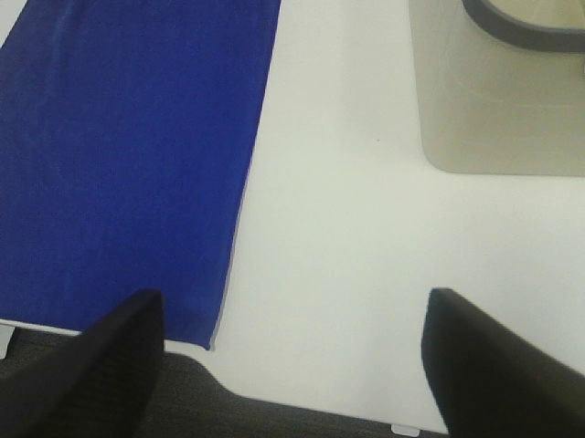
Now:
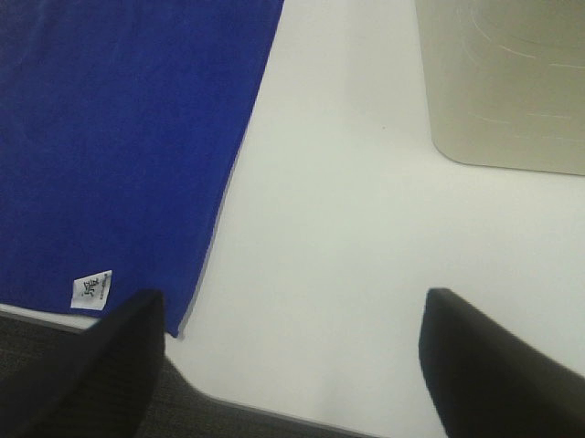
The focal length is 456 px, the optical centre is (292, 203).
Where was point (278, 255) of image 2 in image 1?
[288, 271]
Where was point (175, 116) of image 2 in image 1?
[189, 144]
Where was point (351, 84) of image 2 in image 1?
[347, 96]
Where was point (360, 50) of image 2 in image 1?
[355, 58]
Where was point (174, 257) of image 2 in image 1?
[200, 280]
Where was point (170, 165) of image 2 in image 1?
[188, 194]
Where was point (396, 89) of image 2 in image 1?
[389, 98]
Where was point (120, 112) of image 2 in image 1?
[139, 145]
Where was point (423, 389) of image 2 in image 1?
[414, 382]
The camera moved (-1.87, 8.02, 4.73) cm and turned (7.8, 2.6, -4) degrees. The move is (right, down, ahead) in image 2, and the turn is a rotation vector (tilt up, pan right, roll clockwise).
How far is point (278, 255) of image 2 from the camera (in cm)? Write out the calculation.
In image 1: (288, 271)
Lens distortion: small
With the camera's turn undone = (288, 271) rotated by (-7.8, -2.6, 4) degrees = (260, 335)
Parallax in y = 335 - 255 = 80 px
Pixels from centre = 335 - 203 = 132 px
Depth = (focal length * move down - pixels from centre * move ahead) / parallax = (456 * 8.02 - 132 * 4.73) / 80 = (3657.12 - 624.36) / 80 = 3032.76 / 80 = 37.9 cm
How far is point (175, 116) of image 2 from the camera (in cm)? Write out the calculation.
In image 1: (189, 144)
Lens distortion: small
With the camera's turn undone = (189, 144) rotated by (-7.8, -2.6, 4) degrees = (170, 198)
Parallax in y = 198 - 116 = 82 px
Pixels from centre = 198 - 203 = -5 px
Depth = (focal length * move down - pixels from centre * move ahead) / parallax = (456 * 8.02 - (-5) * 4.73) / 82 = (3657.12 - (-23.65)) / 82 = 3680.77 / 82 = 44.9 cm
